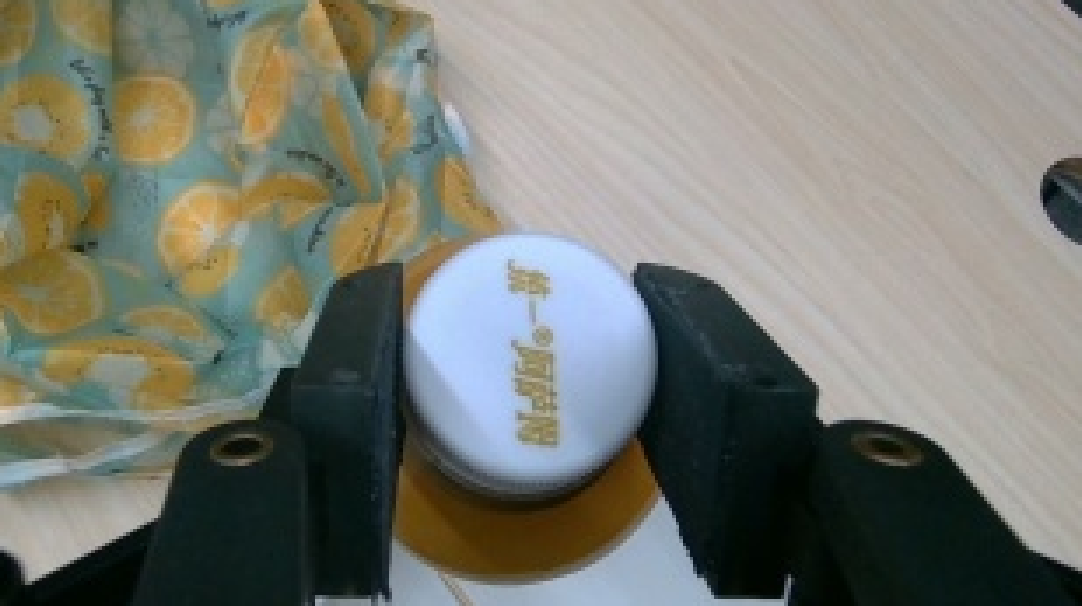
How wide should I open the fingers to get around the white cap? approx. 3.0 cm
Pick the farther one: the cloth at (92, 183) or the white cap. the cloth
